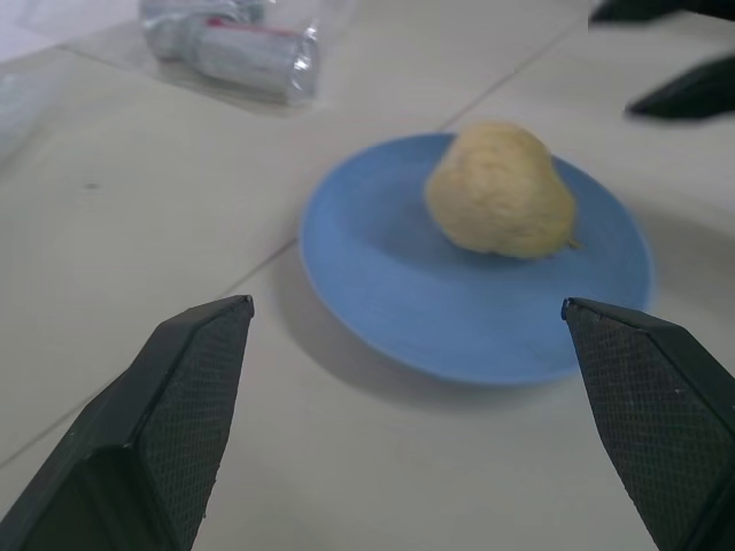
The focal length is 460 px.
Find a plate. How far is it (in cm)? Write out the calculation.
Position in the image: (463, 316)
Opposite edges: (303, 223), (647, 302)
Size in pixels = sqrt((647 - 303)**2 + (302 - 223)**2) = 353 px
Actual size ~ 18.0 cm
Depth = focal length * actual size / size in pixels = 460 * 18.0 / 353 = 23.5 cm
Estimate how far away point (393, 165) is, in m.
0.304
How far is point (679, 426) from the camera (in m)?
0.065
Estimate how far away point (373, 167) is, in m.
0.300
